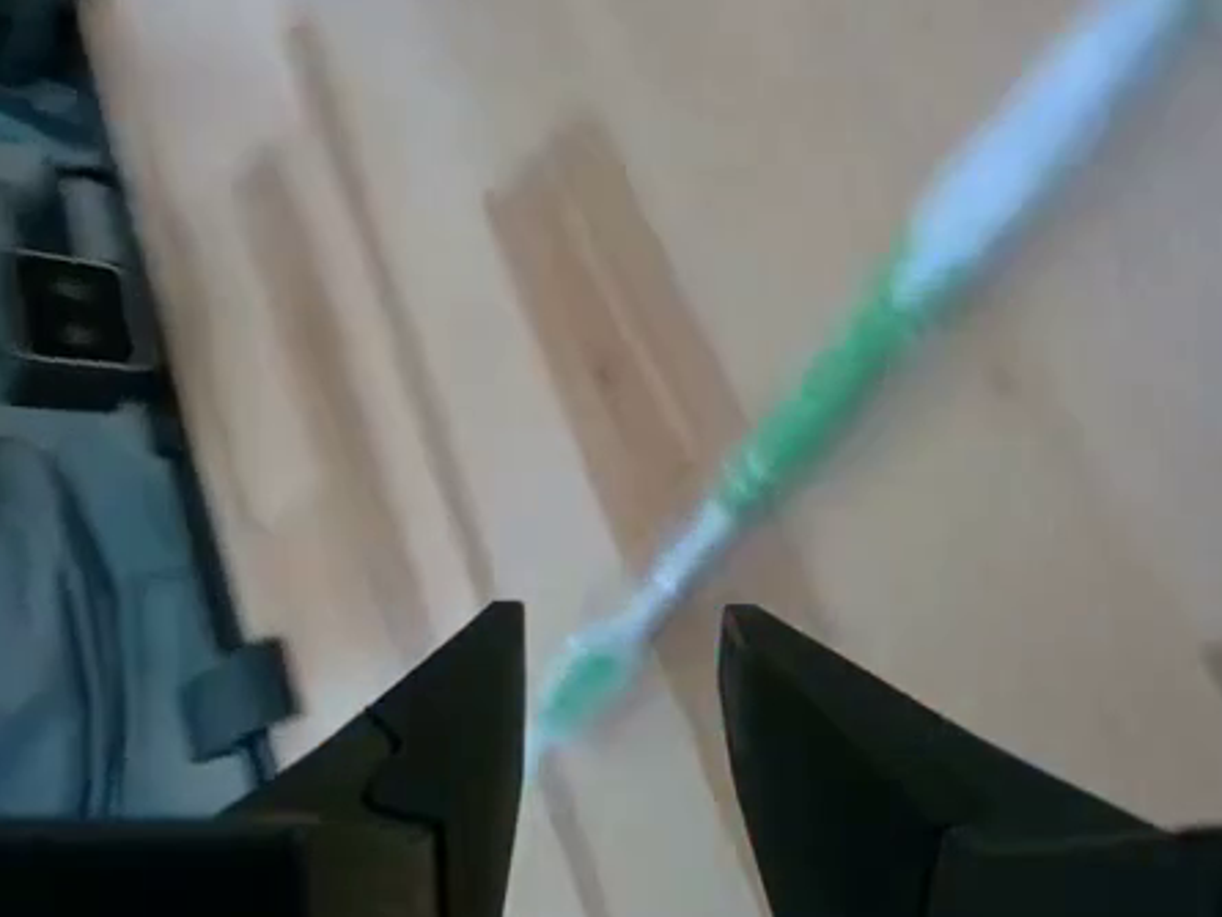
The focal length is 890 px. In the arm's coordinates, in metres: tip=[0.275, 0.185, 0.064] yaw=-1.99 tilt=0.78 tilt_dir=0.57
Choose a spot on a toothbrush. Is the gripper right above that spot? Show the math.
Toothbrush: pixel (1047, 124)
Where the gripper would land: (844, 600)
Gap right in the picture ≈ 0.036 m
Gap up in the picture ≈ 0.079 m
Picture right, in the arm's axes = (cos(yaw), sin(yaw)) = (cos(-1.99), sin(-1.99)) = (-0.407, -0.913)
Picture up, in the arm's axes = (-sin(yaw), cos(yaw)) = (0.913, -0.407)
Move = gap right × picture right + gap up × picture up = 0.036 × (-0.407, -0.913) + 0.079 × (0.913, -0.407) = (0.057, -0.065) m
Goal = tip + move = (0.275, 0.185) + (0.057, -0.065) = (0.332, 0.120) m
Length of the move = √(0.057² + (-0.065)²) = 0.086 m
Lined up (within 0.02 m)? 0.086 ≥ 0.02, so no
